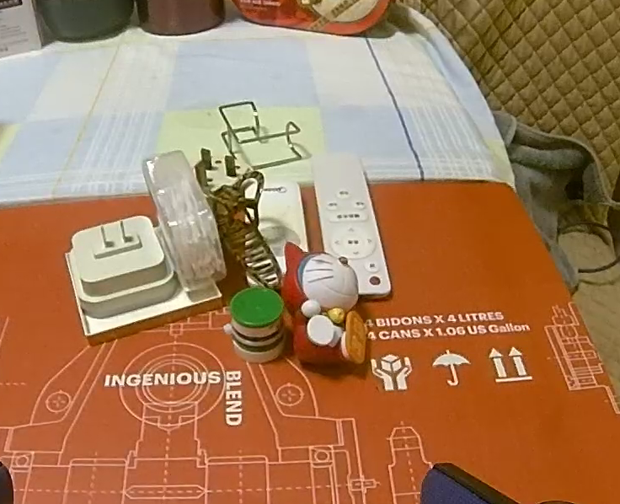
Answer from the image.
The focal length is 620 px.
nearer the camera? point (107,416) or point (505,115)
point (107,416)
Check if point (277,285) is closer to camera than point (419,466). Return a boolean.
false
Depth estimate for point (335,359), please. Answer in meters.
0.358 m
How much distance separates the camera from point (243,308)? Answer in meters.
0.353 m
what is distance of point (151,42) to the camera
Answer in meters.
0.722 m
